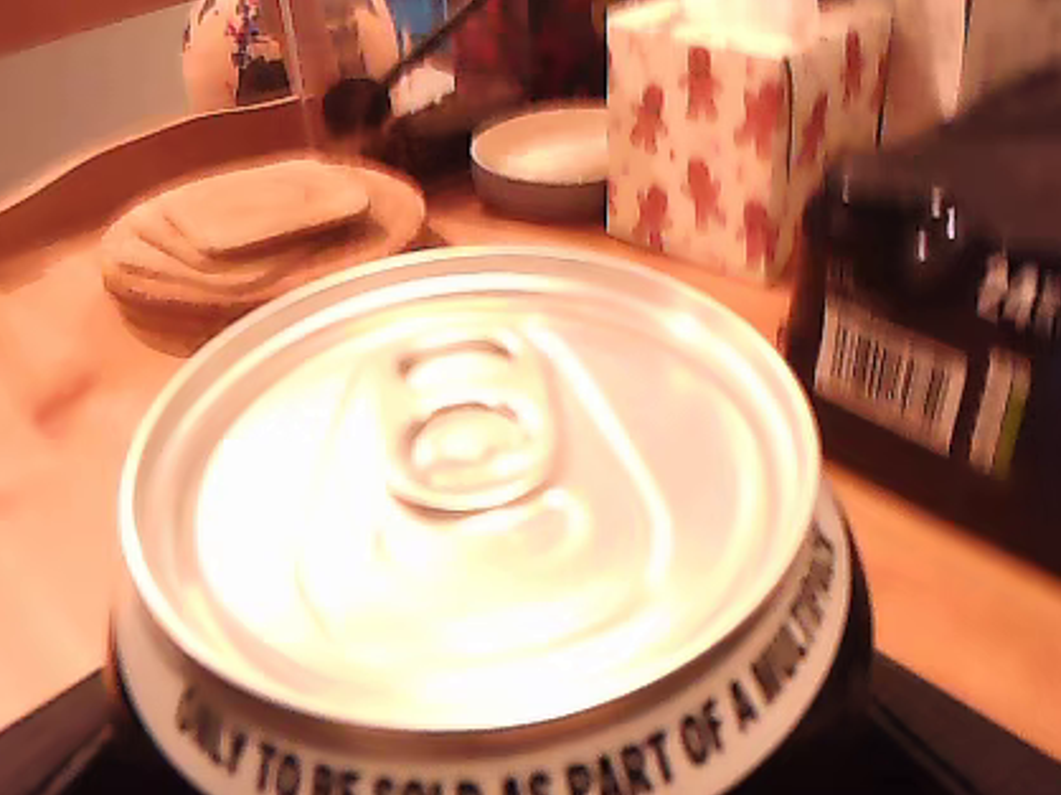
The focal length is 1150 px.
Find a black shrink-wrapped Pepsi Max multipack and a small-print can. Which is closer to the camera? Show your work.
Black shrink-wrapped Pepsi Max multipack: at (1034, 334), depth ≈ 37.0 cm
Small-print can: at (493, 628), depth ≈ 7.4 cm
Compare the depths: 7.4 < 37.0
Answer: small-print can
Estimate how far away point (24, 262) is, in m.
0.703
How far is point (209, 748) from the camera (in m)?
0.079
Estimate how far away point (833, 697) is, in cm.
8.4
